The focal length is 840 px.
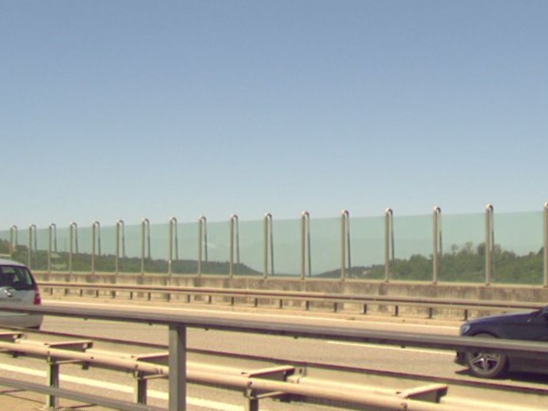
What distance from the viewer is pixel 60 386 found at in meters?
10.3

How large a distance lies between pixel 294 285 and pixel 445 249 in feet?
22.3

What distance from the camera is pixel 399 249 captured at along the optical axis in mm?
28866

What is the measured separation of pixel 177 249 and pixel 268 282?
5842 mm

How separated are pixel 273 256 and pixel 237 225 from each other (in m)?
2.30

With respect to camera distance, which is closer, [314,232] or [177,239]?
[314,232]

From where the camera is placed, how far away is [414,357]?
15.1 metres

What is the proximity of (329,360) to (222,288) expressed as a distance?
68.1 ft

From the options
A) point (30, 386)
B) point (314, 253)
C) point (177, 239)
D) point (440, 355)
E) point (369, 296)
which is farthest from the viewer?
point (177, 239)

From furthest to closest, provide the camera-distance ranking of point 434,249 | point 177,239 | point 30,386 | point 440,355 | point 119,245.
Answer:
point 119,245
point 177,239
point 434,249
point 440,355
point 30,386

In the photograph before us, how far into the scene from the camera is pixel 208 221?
36.0 metres

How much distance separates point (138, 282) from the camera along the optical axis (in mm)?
13426

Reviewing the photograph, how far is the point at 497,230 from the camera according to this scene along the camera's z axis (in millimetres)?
25991

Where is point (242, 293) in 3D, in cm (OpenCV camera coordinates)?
(-117, 326, 3197)

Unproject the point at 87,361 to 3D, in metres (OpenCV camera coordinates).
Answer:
(-1.58, 1.30, 7.20)

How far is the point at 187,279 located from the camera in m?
36.4

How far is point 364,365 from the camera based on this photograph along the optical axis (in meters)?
13.7

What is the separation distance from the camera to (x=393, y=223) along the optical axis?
28783 mm

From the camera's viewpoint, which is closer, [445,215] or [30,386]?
[30,386]

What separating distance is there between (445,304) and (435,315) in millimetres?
1584

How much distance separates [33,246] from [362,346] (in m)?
31.8

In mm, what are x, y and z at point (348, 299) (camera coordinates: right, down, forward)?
(2539, 3118, 28397)

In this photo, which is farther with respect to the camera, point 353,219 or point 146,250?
point 146,250
